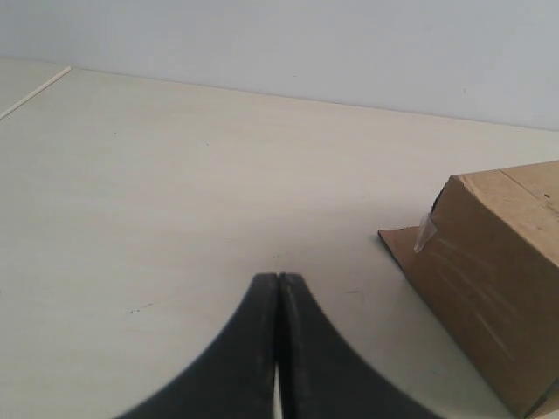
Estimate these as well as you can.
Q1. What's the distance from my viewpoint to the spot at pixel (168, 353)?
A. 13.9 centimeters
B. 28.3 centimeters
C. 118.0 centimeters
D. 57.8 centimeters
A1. B

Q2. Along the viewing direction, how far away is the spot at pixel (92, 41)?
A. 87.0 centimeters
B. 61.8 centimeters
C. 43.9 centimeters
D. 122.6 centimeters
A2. B

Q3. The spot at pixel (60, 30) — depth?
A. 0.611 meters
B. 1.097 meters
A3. A

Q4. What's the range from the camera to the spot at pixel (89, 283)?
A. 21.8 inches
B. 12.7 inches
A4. B

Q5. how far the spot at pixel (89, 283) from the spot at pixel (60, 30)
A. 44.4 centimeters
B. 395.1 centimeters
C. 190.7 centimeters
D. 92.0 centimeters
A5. A

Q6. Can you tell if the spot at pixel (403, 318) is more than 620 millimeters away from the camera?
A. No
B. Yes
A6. A

